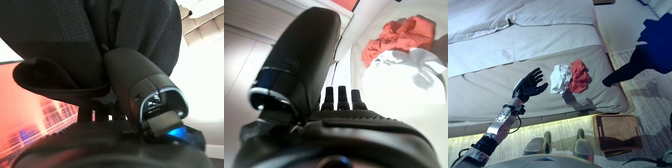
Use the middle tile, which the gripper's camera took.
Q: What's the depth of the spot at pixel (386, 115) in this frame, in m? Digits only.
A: 0.381
